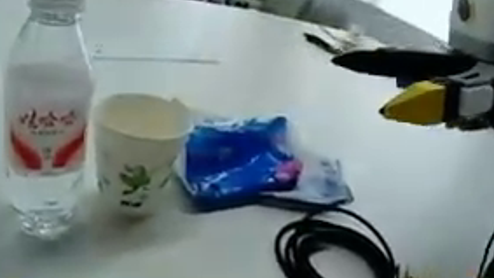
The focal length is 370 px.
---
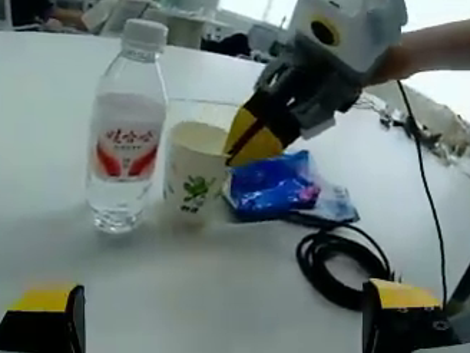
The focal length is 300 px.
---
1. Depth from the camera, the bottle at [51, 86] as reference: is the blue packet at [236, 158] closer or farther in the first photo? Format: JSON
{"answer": "farther"}
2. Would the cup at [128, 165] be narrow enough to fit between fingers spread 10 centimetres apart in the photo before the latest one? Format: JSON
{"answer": true}
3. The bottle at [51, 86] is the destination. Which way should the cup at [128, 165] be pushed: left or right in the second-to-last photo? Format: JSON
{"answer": "left"}
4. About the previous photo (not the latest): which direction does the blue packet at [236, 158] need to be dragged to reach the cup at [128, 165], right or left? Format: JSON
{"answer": "left"}
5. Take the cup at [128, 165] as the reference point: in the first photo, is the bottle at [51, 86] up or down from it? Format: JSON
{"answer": "up"}
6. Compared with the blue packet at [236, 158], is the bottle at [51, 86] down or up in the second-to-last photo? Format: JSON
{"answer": "up"}
